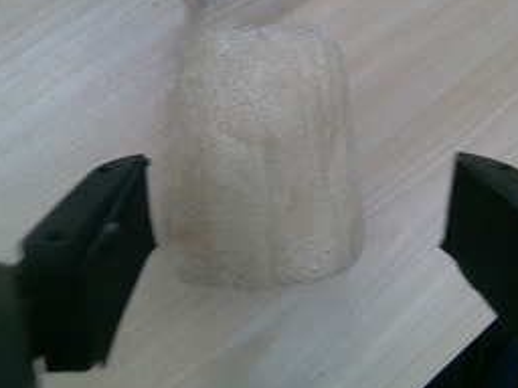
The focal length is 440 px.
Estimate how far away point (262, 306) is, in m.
0.188
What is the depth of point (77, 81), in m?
0.168
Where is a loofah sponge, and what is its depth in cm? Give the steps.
Position in the image: (268, 203)
Edges: (267, 29), (267, 285)
Size in the image = 285 - 29 = 256 px
Physical size ≈ 7.5 cm
Distance = focal length · physical size / size in the image = 440 · 7.5 / 256 = 12.9 cm
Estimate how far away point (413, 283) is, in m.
0.207
